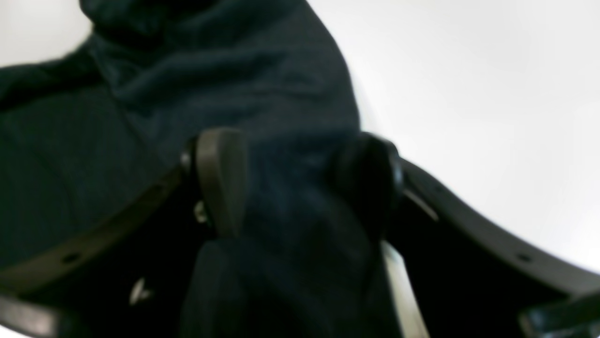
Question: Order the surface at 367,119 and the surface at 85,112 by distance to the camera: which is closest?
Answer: The surface at 367,119

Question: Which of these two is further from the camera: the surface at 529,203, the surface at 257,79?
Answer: The surface at 257,79

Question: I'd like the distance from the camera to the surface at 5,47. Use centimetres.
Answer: About 20.6 cm

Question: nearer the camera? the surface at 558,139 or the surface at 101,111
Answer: The surface at 558,139

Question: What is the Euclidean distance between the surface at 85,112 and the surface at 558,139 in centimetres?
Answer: About 23.0 cm

